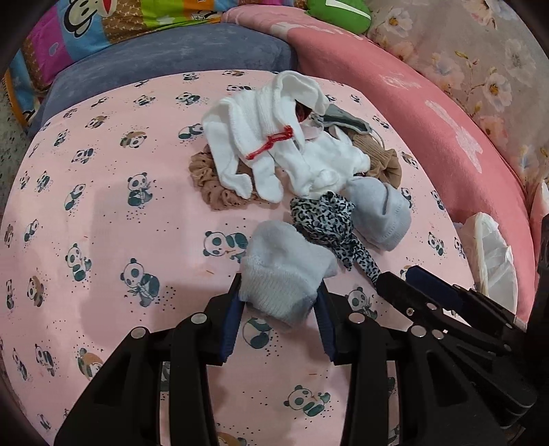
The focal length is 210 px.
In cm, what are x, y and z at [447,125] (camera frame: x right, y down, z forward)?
(39.0, -23.0, 33.3)

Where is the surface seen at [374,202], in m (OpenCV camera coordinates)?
(0.077, -0.019, 0.160)

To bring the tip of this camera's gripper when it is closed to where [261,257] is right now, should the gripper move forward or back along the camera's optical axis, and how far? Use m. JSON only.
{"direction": "back", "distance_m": 0.028}

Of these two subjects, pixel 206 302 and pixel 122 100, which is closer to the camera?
pixel 206 302

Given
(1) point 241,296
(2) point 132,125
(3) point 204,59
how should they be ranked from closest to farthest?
1. (1) point 241,296
2. (2) point 132,125
3. (3) point 204,59

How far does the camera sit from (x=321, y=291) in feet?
0.317

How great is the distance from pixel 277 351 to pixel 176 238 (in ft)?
0.366

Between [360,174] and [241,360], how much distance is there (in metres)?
0.203

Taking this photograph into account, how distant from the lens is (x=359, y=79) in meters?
0.382

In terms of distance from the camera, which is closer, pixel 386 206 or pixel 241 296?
pixel 241 296

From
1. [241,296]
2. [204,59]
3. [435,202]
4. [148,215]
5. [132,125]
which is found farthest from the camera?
[204,59]

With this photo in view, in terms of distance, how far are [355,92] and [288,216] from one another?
348mm

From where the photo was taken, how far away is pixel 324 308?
0.086 metres

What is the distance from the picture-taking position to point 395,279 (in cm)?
12.2

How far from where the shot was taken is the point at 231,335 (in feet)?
0.252

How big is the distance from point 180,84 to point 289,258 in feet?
0.984

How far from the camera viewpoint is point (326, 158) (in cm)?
20.2

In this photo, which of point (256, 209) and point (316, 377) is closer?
point (316, 377)

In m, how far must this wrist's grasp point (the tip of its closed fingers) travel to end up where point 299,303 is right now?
0.039

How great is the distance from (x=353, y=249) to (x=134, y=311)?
7.03 inches

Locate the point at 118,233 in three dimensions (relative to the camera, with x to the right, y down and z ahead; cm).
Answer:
(-13.1, 0.7, 13.5)

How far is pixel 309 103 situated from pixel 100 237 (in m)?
0.214

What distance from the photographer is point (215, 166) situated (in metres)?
0.164

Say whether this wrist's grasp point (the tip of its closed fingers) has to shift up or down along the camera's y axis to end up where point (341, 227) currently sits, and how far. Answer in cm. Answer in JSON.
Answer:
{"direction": "up", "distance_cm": 3.3}

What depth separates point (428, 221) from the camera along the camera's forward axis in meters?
0.226

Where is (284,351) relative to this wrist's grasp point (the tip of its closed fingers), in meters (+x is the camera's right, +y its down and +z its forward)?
(0.004, 0.055, 0.000)

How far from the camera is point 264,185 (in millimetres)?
164
